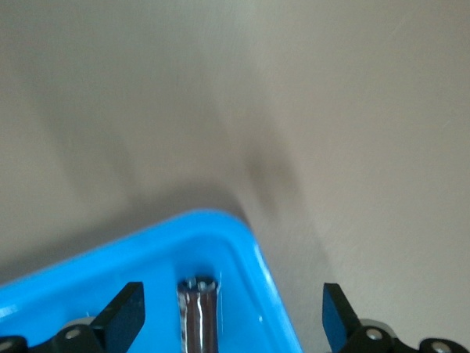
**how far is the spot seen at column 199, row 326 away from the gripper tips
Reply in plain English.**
From the fingertips, the distance to the spot seen at column 199, row 326 comes to 6.0 cm.

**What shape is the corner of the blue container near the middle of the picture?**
The corner is smoothly rounded.

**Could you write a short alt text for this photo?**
A gripper's two black fingers reach over a grey surface and the corner of a blue tray holding a shiny, dark cylindrical object.

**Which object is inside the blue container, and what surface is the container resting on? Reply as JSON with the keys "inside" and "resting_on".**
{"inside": "shiny dark cylindrical object", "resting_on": "smooth grey surface"}

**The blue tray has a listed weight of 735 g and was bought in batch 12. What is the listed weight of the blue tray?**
735 g

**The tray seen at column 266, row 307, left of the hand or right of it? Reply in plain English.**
The tray seen at column 266, row 307 lies to the gripper's right.

